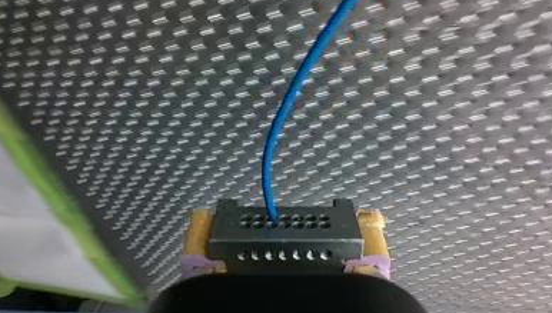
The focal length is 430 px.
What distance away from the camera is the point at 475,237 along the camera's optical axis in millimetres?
374

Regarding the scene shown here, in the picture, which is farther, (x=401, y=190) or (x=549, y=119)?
(x=401, y=190)

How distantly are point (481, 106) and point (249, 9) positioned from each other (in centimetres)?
16.2

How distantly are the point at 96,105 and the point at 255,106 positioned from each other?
141 mm

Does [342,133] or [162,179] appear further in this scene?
[162,179]

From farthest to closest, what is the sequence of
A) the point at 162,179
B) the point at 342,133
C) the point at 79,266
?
the point at 79,266, the point at 162,179, the point at 342,133

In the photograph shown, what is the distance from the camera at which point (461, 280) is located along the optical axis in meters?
0.423

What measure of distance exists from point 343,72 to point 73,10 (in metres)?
0.191

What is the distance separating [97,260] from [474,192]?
0.484 meters

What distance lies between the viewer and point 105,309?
69.9 centimetres

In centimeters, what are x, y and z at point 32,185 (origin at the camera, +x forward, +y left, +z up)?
(48.5, 27.2, -3.2)

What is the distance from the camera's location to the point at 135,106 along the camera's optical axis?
1.168ft

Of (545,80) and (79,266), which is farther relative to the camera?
(79,266)

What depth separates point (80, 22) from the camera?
0.308 m

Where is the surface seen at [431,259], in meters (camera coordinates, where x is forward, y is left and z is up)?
(0.411, -0.149, -0.099)

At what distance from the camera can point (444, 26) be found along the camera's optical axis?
9.84 inches

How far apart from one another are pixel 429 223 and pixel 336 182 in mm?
91

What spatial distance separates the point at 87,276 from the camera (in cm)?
63.5

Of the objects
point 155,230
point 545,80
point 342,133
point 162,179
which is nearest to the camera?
point 545,80

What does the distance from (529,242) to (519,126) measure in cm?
13.1

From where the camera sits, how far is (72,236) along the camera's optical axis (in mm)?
555

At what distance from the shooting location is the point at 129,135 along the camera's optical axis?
0.384m

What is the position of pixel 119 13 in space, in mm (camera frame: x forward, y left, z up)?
(295, 106, 97)
